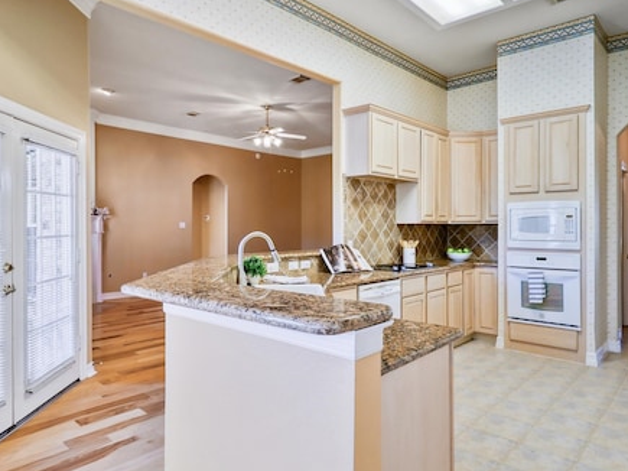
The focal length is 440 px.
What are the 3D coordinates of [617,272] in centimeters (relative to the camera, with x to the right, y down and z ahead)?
(310, 38, 451)

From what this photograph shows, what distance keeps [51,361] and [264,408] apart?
101 inches

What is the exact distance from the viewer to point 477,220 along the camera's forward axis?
489 cm

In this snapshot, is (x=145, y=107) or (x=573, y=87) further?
(x=145, y=107)

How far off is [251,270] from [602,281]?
143 inches

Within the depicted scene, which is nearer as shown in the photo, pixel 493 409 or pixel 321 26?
pixel 493 409

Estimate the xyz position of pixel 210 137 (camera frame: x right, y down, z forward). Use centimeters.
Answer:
(-202, -189, 851)

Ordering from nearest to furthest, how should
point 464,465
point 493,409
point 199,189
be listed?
point 464,465
point 493,409
point 199,189

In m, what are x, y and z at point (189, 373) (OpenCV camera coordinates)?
(-0.44, 0.49, 1.55)

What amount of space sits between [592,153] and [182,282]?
3.96 meters

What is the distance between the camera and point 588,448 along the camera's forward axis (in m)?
2.49

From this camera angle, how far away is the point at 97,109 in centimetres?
674

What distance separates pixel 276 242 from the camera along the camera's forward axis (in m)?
9.84

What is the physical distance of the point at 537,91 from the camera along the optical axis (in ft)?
14.3

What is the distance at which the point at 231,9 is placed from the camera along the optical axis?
3.15 m

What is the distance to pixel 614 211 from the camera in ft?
14.6

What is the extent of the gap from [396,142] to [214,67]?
2.25m

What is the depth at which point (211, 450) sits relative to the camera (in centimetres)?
146

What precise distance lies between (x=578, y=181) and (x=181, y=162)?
21.0ft

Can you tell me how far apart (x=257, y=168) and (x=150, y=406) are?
7021 mm

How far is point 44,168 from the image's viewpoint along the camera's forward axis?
3051 millimetres

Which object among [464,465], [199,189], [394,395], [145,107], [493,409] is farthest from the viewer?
[199,189]

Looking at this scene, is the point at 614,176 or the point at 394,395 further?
the point at 614,176
